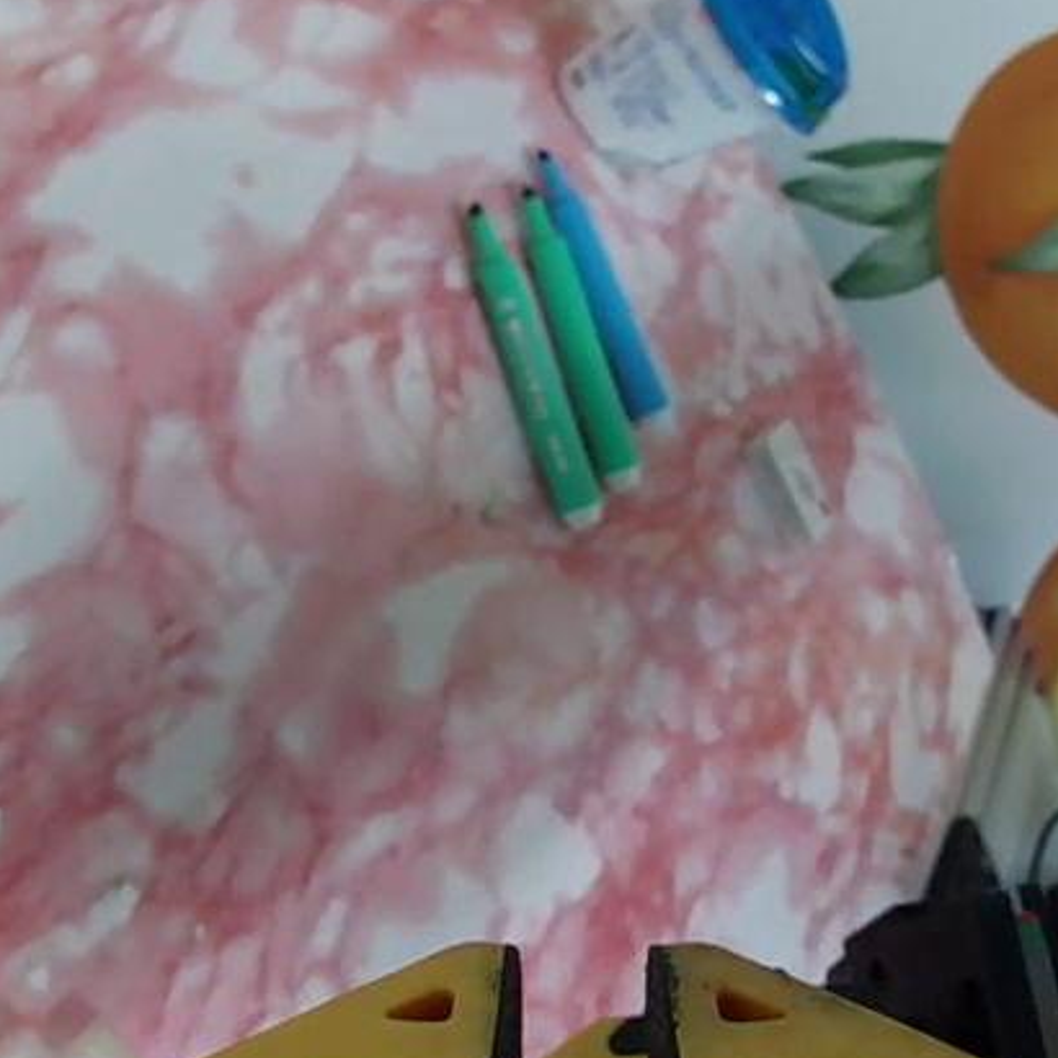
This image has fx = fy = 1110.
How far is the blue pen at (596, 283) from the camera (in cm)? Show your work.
Real span ≈ 11.8 cm
Endpoints: (540, 151), (654, 416)
Apparent span = √((654 − 540)² + (416 − 151)²) = 288 px
Distance from the camera = focal length × real span ÷ apparent span = 1110 × 11.8 ÷ 288 = 45.5 cm
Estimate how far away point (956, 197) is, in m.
0.65
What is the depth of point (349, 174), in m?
0.36
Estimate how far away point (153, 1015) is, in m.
0.22
